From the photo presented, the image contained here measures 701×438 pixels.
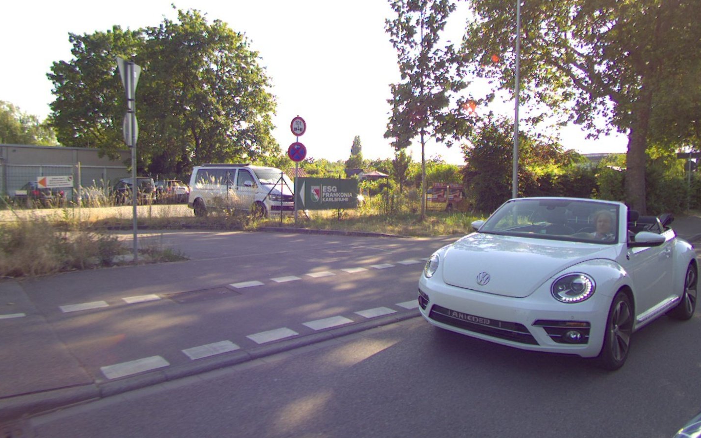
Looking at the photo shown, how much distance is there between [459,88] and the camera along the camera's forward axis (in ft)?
51.4

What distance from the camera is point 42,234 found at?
6.99 metres

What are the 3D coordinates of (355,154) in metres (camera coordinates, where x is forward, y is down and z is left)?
(75.76, -9.72, -0.65)

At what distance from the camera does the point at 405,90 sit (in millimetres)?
15710

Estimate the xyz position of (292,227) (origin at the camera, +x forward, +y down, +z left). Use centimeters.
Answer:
(1400, 22, 170)

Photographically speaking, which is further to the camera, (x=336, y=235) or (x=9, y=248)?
(x=336, y=235)

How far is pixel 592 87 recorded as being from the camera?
20072 millimetres

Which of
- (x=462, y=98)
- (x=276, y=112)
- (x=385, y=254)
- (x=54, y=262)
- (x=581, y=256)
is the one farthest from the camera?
(x=276, y=112)

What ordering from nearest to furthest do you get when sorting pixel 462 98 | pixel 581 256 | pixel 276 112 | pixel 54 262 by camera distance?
pixel 581 256 → pixel 54 262 → pixel 462 98 → pixel 276 112

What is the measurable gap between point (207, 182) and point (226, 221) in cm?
159

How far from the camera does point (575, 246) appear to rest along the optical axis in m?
4.66

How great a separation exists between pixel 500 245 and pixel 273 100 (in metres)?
43.5

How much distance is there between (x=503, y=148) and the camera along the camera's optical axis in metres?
24.4

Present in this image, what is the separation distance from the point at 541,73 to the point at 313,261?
18.8 meters

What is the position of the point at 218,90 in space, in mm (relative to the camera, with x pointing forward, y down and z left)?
(38049, -10034, 10676)

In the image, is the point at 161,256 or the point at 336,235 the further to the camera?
the point at 336,235

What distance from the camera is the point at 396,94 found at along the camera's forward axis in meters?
15.9

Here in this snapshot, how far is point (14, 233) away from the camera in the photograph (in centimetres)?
753

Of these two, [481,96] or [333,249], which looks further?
[481,96]

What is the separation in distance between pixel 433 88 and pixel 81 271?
10.9m

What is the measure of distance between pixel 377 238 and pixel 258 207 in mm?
4664

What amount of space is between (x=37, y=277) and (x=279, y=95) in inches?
1606

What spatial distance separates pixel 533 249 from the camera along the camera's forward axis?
4.69m
